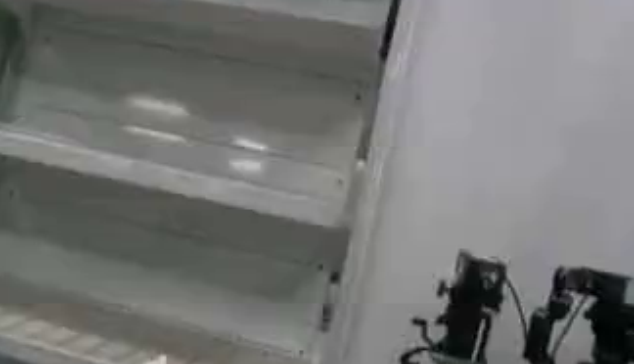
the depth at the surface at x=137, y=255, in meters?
1.51 m
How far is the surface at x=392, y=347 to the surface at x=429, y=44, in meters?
0.74 m
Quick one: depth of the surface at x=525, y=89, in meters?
1.61 m
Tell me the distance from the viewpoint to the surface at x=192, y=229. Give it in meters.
1.50 m
